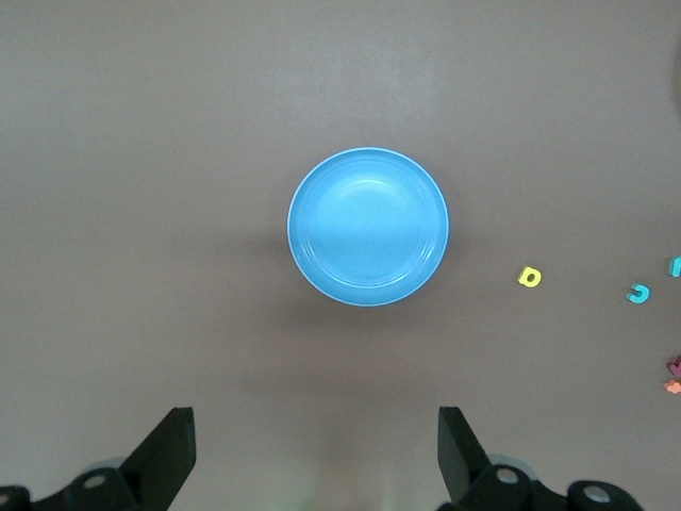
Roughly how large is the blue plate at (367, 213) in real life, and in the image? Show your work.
True size ≈ 19.5 cm
Edges: (312, 170), (424, 283)
Size in pixels = √((424 − 312)² + (283 − 170)²) = 159 px
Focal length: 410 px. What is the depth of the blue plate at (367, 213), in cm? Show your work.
Depth = focal length × true size ÷ size in pixels = 410 × 19.5 ÷ 159 = 50.3 cm
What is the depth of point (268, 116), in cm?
49.8
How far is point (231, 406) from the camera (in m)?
0.596
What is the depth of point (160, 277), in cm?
55.2
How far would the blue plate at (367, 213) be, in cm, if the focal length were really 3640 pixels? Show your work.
Depth = focal length × true size ÷ size in pixels = 3640 × 19.5 ÷ 159 = 446.4 cm
